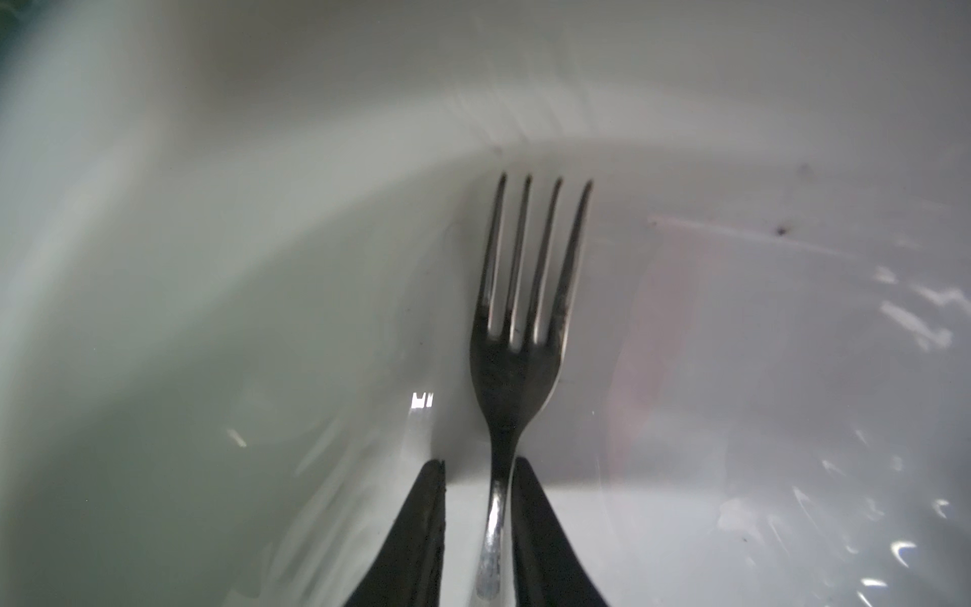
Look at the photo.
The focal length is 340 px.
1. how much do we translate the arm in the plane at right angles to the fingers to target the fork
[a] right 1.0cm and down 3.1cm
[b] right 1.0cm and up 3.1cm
b
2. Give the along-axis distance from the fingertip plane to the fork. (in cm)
0.7cm
